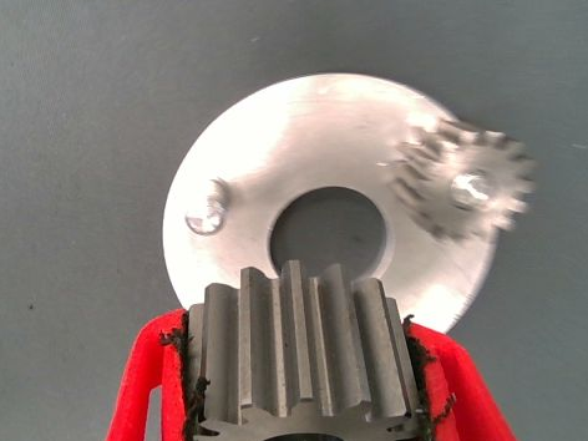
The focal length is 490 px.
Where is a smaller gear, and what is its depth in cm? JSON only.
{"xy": [462, 183], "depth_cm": 16.5}
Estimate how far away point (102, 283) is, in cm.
21.6
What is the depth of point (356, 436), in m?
0.082
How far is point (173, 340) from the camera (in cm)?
8.4
